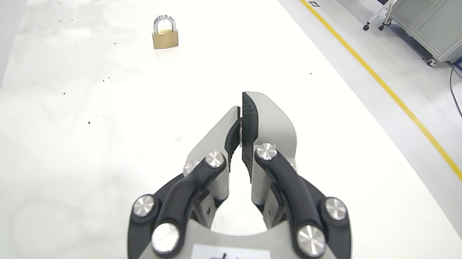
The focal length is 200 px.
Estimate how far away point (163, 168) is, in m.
0.242
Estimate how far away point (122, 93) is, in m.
0.295
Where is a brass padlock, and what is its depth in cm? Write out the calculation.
Position in the image: (164, 38)
Edge pixels: (153, 33), (176, 30)
Size in the image = √((176 - 153)² + (33 - 30)²) = 23 px
Physical size ≈ 4.1 cm
Depth = focal length · physical size / size in the image = 200 · 4.1 / 23 = 35.7 cm
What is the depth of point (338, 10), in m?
2.393
